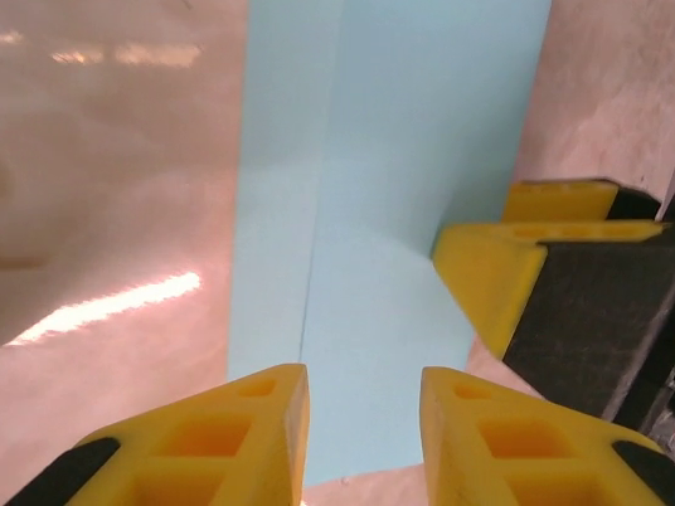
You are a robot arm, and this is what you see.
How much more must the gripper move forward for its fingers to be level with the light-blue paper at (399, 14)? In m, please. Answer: 0.071 meters.
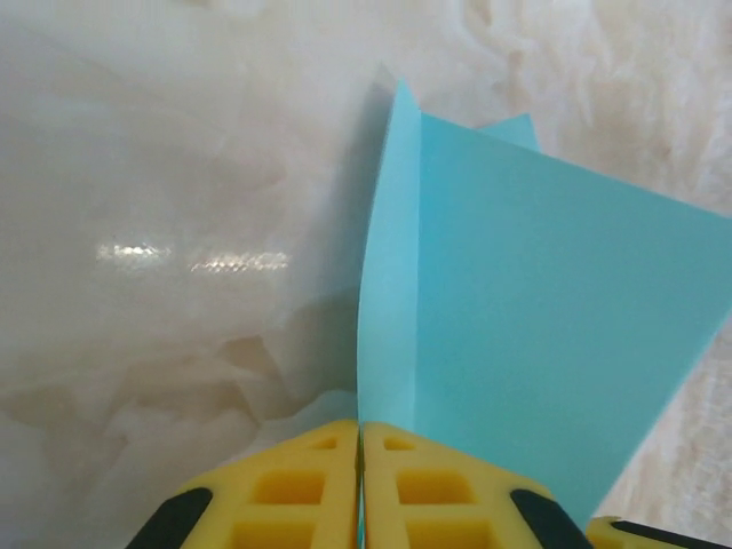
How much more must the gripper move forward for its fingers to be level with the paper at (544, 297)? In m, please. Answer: 0.015 meters.
